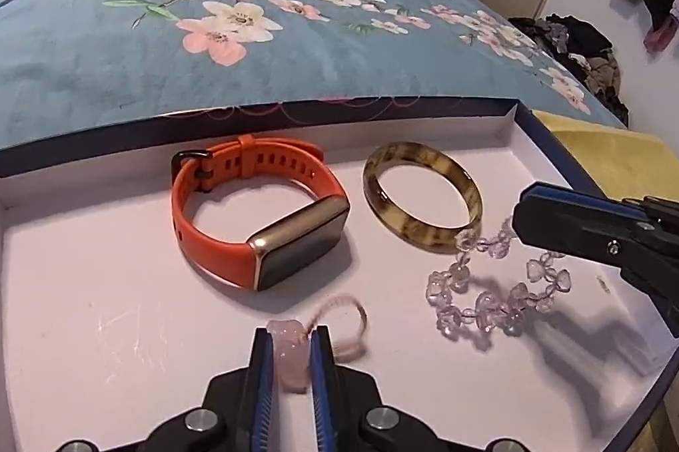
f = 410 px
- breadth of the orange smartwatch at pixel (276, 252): 6.5 centimetres.
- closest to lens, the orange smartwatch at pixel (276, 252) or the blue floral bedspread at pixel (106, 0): The orange smartwatch.
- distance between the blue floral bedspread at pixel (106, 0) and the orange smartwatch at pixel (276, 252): 40.3 centimetres.
